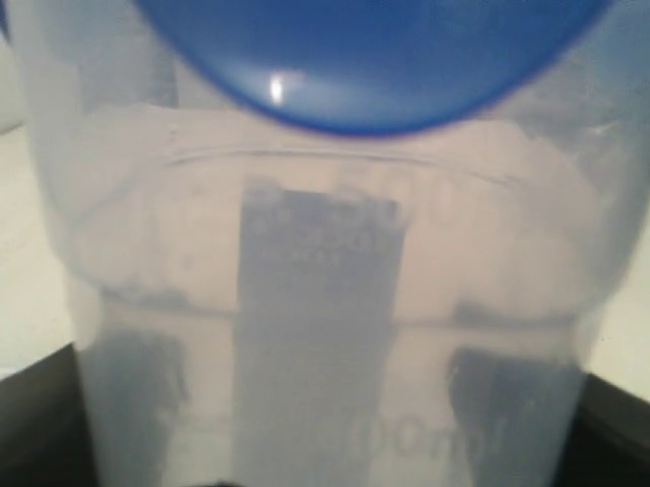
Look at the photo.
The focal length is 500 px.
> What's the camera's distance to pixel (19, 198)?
The camera is 42cm from pixel (19, 198).
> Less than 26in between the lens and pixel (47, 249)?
Yep
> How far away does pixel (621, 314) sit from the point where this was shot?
30cm from the camera.
